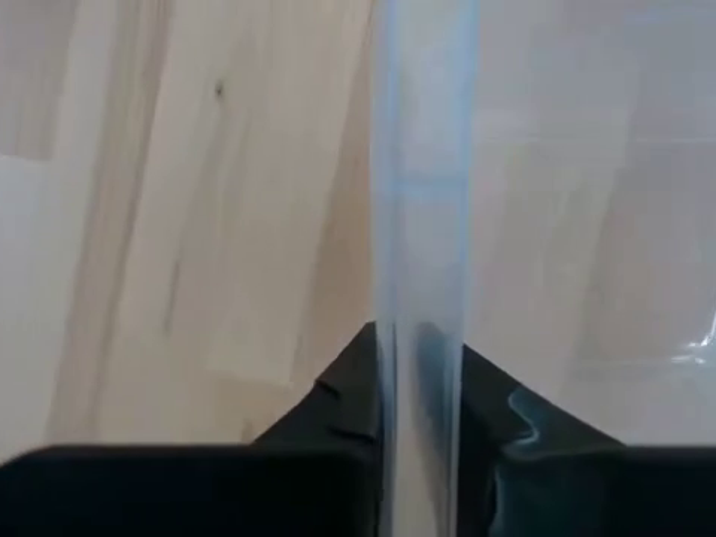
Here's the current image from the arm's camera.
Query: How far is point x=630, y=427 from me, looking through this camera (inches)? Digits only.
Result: 10
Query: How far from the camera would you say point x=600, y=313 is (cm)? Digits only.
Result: 25
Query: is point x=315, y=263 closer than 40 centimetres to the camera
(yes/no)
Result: Yes.
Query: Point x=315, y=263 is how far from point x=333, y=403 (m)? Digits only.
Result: 0.18
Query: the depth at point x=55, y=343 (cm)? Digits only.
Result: 25
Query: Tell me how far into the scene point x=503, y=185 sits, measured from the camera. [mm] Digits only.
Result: 244
